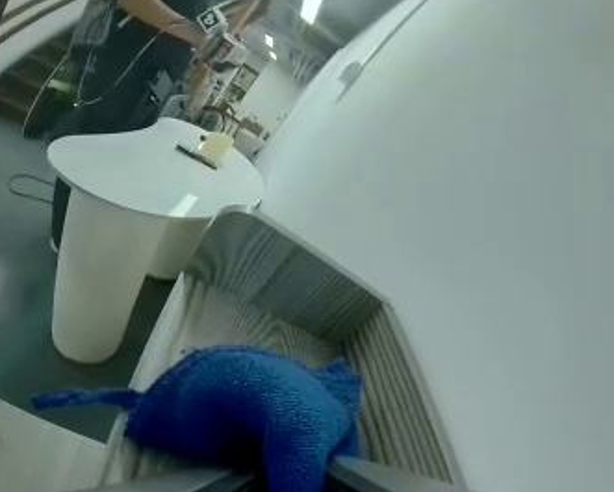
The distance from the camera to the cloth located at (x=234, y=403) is 8.6 centimeters.
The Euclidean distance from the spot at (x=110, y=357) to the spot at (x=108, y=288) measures 37.3 centimeters.
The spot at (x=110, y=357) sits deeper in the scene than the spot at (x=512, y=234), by 73.7 centimeters.
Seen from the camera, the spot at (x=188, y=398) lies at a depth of 8.8 centimeters.
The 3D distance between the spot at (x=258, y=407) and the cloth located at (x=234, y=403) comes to 0.9 centimeters.
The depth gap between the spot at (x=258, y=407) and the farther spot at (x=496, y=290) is 6.4 centimeters.
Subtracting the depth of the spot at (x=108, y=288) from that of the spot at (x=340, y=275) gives -56.9 centimeters.
